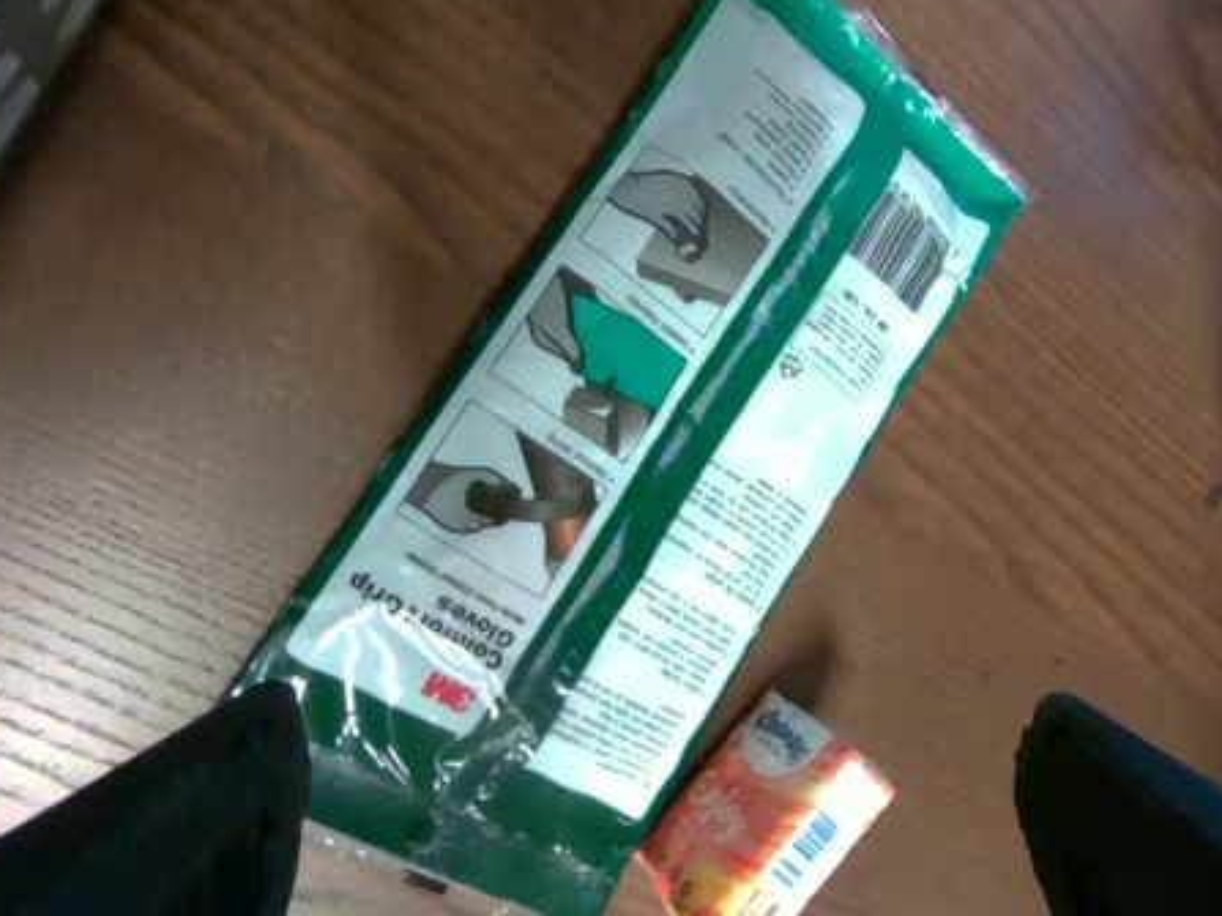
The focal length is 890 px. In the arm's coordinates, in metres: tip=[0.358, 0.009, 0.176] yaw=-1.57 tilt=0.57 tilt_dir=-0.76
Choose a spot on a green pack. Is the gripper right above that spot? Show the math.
Green pack: pixel (537, 597)
Going straight down, the gripper lands at: (420, 509)
Offset right in the picture ≈ 0.034 m
Offset up in the picture ≈ -0.028 m
Picture right, in the arm's axes = (cos(yaw), sin(yaw)) = (cos(-1.57), sin(-1.57)) = (0.001, -1.000)
Picture up, in the arm's axes = (-sin(yaw), cos(yaw)) = (1.000, 0.001)
Move = offset right × picture right + offset up × picture up = 0.034 × (0.001, -1.000) + (-0.028) × (1.000, 0.001) = (-0.028, -0.034) m
New position = tip + move = (0.358, 0.009) + (-0.028, -0.034) = (0.330, -0.025) m
Distance to move = √((-0.028)² + (-0.034)²) = 0.044 m
Lined up (within 0.02 m)? 0.044 ≥ 0.02, so no
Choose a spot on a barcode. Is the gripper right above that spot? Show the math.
Barcode: pixel (900, 247)
Going straight down, the gripper lands at: (420, 509)
Offset right in the picture ≈ 0.161 m
Offset up in the picture ≈ 0.085 m
Picture right, in the arm's axes = (cos(yaw), sin(yaw)) = (cos(-1.57), sin(-1.57)) = (0.001, -1.000)
Picture up, in the arm's axes = (-sin(yaw), cos(yaw)) = (1.000, 0.001)
Move = offset right × picture right + offset up × picture up = 0.161 × (0.001, -1.000) + 0.085 × (1.000, 0.001) = (0.085, -0.161) m
New position = tip + move = (0.358, 0.009) + (0.085, -0.161) = (0.443, -0.152) m
Distance to move = √(0.085² + (-0.161)²) = 0.182 m
Lined up (within 0.02 m)? 0.182 ≥ 0.02, so no
